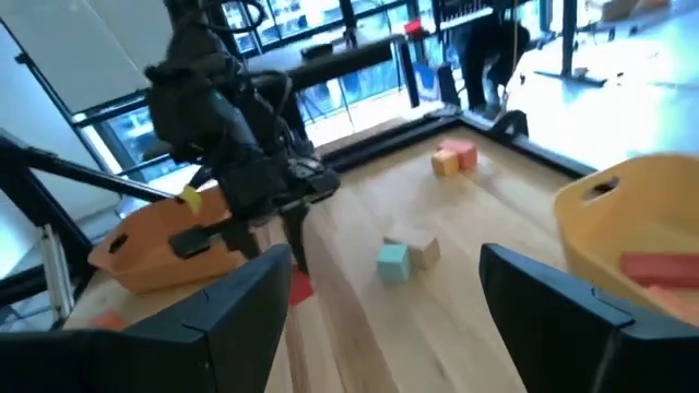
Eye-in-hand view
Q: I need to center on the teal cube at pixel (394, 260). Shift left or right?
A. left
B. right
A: B. right
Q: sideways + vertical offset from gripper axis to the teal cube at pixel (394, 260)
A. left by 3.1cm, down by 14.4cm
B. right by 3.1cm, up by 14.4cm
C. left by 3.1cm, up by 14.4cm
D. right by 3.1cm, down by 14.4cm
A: D. right by 3.1cm, down by 14.4cm
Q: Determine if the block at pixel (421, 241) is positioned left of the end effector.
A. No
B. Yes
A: A. No
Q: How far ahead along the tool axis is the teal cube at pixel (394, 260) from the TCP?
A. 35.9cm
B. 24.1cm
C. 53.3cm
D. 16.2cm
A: B. 24.1cm
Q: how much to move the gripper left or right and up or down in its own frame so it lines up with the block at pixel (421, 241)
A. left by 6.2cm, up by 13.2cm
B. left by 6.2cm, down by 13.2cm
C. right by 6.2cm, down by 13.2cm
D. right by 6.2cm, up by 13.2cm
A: C. right by 6.2cm, down by 13.2cm
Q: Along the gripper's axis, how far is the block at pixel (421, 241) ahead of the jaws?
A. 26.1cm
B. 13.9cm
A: A. 26.1cm
